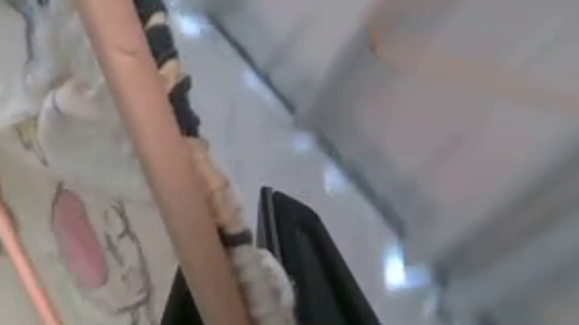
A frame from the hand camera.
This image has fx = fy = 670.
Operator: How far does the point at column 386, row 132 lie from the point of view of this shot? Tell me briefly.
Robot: The range from the camera to the point at column 386, row 132 is 153.3 centimeters.
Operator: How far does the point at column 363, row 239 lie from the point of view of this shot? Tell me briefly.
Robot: The range from the camera to the point at column 363, row 239 is 150.8 centimeters.
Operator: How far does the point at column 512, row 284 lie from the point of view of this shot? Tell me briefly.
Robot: The range from the camera to the point at column 512, row 284 is 135.1 centimeters.
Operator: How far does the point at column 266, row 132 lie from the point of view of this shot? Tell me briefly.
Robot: The range from the camera to the point at column 266, row 132 is 155.4 centimeters.
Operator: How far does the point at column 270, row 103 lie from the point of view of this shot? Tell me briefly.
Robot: The range from the camera to the point at column 270, row 103 is 160.7 centimeters.
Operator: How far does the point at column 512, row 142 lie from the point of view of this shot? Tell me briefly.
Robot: The range from the camera to the point at column 512, row 142 is 136.9 centimeters.
